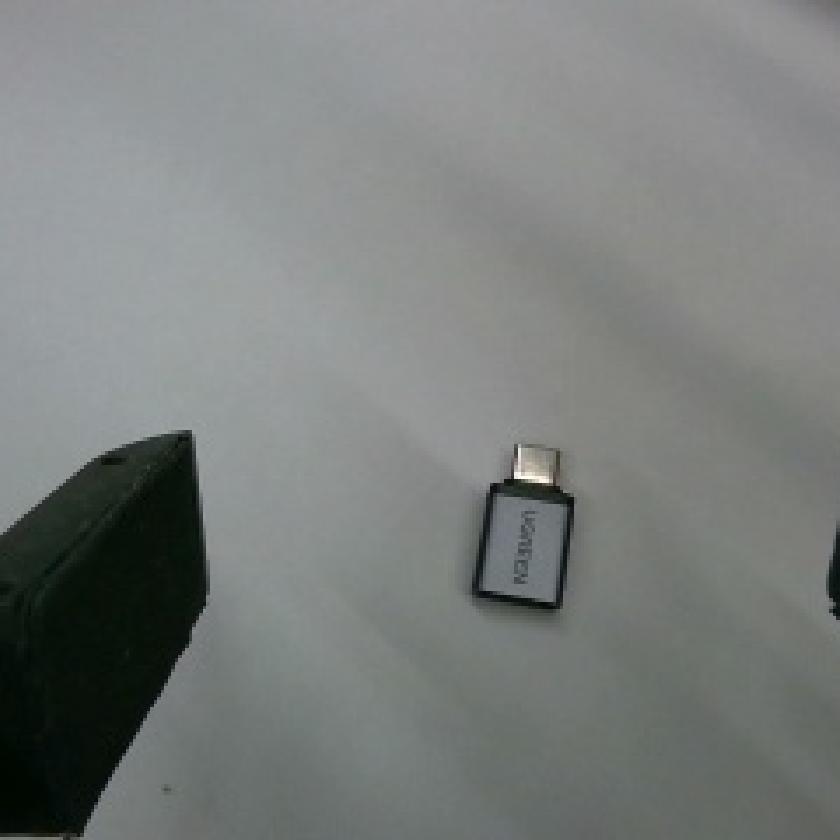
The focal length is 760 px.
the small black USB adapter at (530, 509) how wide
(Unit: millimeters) about 13 millimetres
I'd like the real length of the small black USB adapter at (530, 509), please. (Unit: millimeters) about 26 millimetres
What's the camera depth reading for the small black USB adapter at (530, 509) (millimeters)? about 126 millimetres
